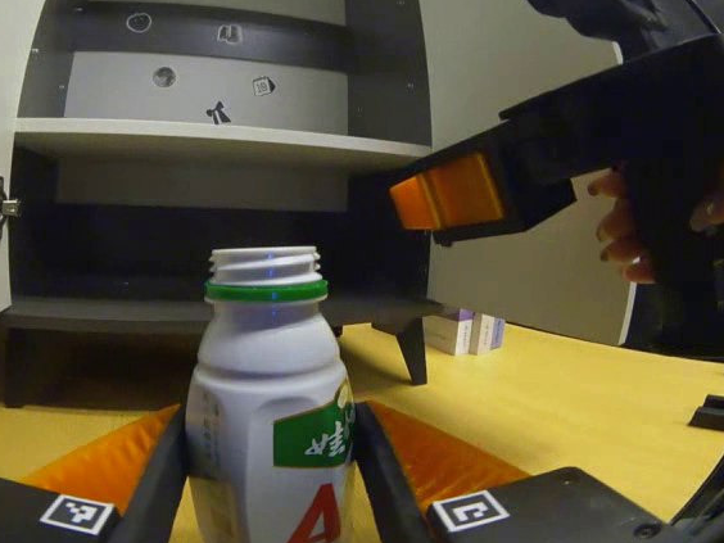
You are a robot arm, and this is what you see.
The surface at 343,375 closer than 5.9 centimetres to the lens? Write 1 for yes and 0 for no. 0
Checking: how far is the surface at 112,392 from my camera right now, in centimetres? 42.3 centimetres
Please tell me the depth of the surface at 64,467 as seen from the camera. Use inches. 3.2 inches
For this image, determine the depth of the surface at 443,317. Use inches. 27.5 inches
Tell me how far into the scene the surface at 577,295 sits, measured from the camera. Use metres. 0.338 metres
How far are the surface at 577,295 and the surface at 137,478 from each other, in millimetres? 356 millimetres
